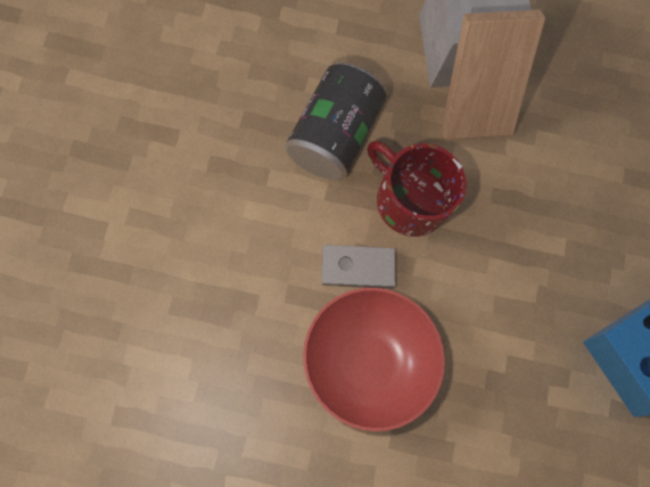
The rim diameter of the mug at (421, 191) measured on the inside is 8 cm.
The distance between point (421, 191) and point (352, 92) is 14 cm.
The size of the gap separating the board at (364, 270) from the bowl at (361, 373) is 2 cm.
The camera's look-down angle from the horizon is 74°.
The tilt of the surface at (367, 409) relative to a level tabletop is 40°.
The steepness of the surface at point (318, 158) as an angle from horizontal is 89°.
